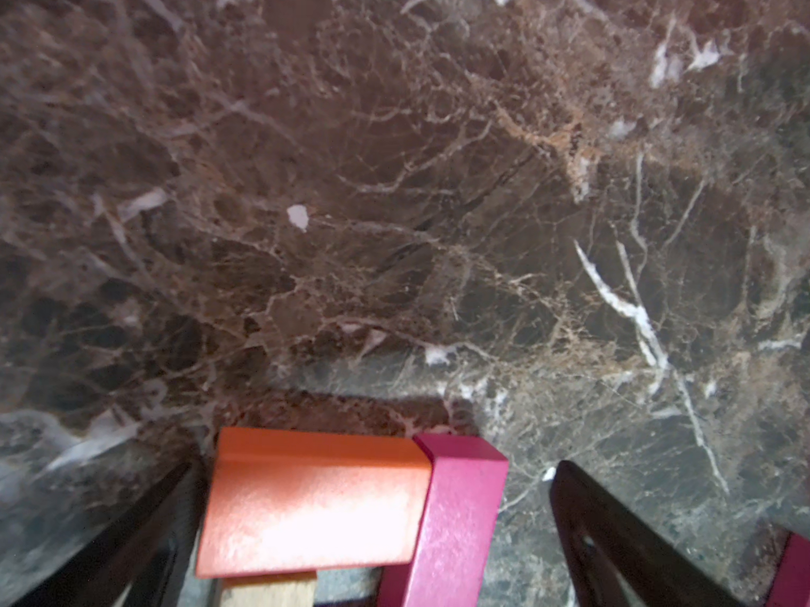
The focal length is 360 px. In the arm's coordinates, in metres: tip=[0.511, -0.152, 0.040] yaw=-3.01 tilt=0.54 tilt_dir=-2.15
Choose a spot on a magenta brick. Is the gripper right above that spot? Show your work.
Magenta brick: pixel (457, 521)
Where the gripper would land: (368, 472)
Gap right in the image ≈ 0.029 m
Gap up in the image ≈ -0.021 m
Image right, in the arm's axes = (cos(yaw), sin(yaw)) = (cos(-3.01), sin(-3.01)) = (-0.991, -0.131)
Image up, in the arm's axes = (-sin(yaw), cos(yaw)) = (0.131, -0.991)
Move = gap right × image right + gap up × image up = 0.029 × (-0.991, -0.131) + (-0.021) × (0.131, -0.991) = (-0.031, 0.017) m
Target = tip + move = (0.511, -0.152) + (-0.031, 0.017) = (0.480, -0.135) m
Distance to move = √((-0.031)² + 0.017²) = 0.035 m
Lined up (within 0.02 m)? 0.035 ≥ 0.02, so no
